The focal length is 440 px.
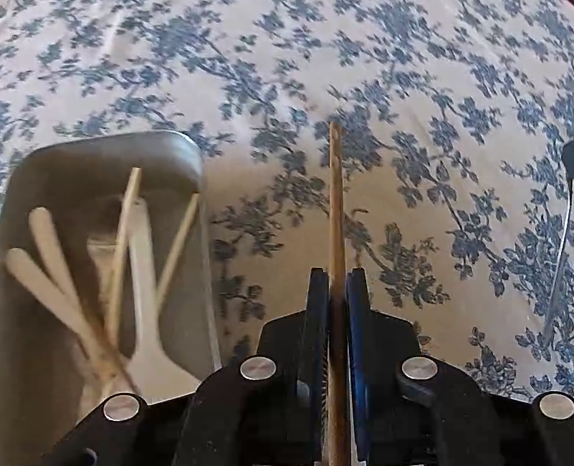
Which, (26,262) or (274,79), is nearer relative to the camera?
(26,262)

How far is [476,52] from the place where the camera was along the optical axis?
398 mm

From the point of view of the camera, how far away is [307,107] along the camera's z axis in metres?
0.340

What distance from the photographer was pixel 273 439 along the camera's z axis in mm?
72

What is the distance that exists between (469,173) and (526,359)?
14.6 centimetres

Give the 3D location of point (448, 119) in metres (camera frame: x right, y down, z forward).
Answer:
(0.134, -0.093, 0.339)

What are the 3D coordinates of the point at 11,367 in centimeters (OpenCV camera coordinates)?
(-14.7, 7.6, 19.4)

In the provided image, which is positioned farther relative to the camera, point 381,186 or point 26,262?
point 381,186

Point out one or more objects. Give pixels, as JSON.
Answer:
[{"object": "brown chopstick", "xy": [337, 230]}]

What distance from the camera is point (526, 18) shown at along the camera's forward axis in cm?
45.1

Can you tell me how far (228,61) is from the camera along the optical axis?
0.366 meters

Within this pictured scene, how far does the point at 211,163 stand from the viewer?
309 millimetres

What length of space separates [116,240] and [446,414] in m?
0.230

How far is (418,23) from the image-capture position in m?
0.422

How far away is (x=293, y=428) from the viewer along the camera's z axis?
0.074 meters

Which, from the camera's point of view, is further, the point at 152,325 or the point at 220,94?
the point at 220,94

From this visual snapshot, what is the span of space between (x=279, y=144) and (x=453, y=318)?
17.2 centimetres

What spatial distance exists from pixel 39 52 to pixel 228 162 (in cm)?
27.4
